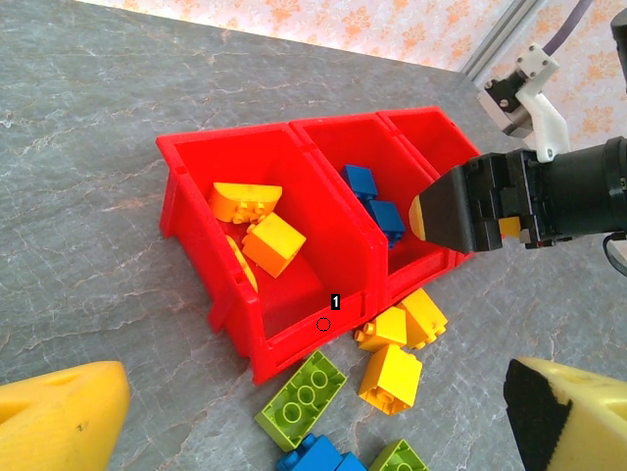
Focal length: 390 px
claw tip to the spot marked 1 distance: 20 cm
